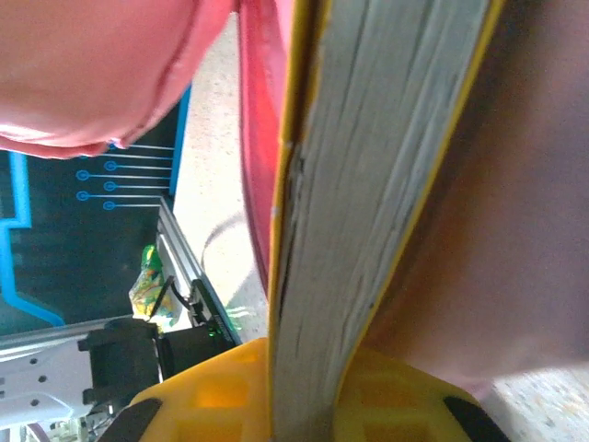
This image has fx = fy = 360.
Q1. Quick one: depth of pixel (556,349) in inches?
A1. 5.9 inches

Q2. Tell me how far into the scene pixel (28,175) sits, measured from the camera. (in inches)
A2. 20.5 inches

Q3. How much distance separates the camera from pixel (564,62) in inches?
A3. 5.5 inches

